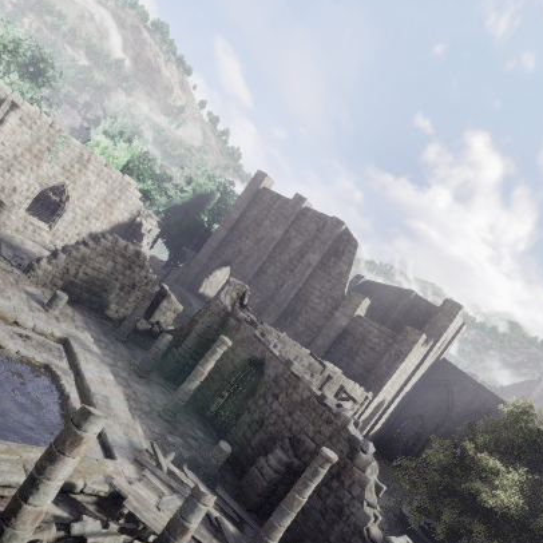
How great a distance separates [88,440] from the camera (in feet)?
24.4

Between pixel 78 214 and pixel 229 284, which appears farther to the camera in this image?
pixel 78 214

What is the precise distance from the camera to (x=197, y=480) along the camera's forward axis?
13.6 m

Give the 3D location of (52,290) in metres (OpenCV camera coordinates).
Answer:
(-10.82, 1.18, 23.01)

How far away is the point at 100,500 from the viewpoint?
10658 mm

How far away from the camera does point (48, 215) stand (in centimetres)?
4073

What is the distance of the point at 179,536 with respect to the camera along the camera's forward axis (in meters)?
9.28

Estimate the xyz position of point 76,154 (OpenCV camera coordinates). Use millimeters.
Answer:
(-12298, -7230, 30584)

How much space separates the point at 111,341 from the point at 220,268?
689 inches

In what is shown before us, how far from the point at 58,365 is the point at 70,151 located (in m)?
18.3

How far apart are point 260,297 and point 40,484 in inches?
1100

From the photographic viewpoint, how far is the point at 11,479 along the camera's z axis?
9433mm

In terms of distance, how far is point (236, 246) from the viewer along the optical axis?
3815 centimetres

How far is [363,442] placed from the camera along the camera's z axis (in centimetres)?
1382

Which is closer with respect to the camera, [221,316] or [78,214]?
[221,316]

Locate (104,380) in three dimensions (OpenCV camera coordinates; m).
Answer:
(-6.00, 4.09, 16.06)

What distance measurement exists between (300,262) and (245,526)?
23195 millimetres

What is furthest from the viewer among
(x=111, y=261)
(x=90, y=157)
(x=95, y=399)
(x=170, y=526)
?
(x=90, y=157)

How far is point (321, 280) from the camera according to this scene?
108ft

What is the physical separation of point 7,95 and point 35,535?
87.0 feet

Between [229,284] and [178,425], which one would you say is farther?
[229,284]

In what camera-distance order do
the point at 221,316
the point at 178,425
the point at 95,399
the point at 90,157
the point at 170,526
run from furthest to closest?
the point at 90,157 > the point at 221,316 > the point at 178,425 > the point at 95,399 > the point at 170,526

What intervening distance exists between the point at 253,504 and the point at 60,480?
8.86 meters
